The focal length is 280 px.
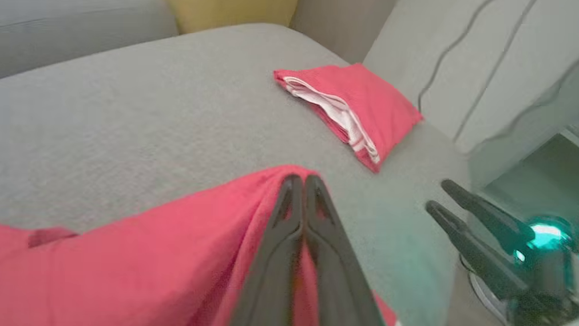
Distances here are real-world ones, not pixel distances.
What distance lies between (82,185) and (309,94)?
0.878 feet

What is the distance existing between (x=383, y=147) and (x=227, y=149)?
0.668 ft

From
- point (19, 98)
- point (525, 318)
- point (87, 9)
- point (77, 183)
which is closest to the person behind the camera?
point (525, 318)

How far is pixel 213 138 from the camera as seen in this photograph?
11.75 inches

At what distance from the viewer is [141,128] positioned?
0.909 feet

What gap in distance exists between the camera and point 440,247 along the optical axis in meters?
0.339

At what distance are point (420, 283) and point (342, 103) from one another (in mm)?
231

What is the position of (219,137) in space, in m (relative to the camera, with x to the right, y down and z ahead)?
(-0.075, -0.027, 0.303)

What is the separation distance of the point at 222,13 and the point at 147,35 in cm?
15.8

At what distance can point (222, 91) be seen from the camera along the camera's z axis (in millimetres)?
358

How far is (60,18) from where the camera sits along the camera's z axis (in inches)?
16.80

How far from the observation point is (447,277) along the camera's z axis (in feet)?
1.046

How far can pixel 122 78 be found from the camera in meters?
0.320

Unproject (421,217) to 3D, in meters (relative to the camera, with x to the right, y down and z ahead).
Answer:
(0.172, 0.070, 0.355)

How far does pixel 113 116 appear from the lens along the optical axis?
27.8 centimetres

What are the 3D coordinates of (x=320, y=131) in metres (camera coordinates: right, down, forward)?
(0.041, -0.042, 0.374)

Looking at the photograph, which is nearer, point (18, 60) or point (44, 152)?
point (44, 152)

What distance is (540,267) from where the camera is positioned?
7.39 inches

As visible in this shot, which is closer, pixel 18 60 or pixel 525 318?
pixel 525 318

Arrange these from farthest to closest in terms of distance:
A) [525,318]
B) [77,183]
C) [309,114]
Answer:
1. [309,114]
2. [77,183]
3. [525,318]

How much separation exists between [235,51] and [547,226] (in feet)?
1.430

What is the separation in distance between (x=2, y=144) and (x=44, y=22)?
300mm
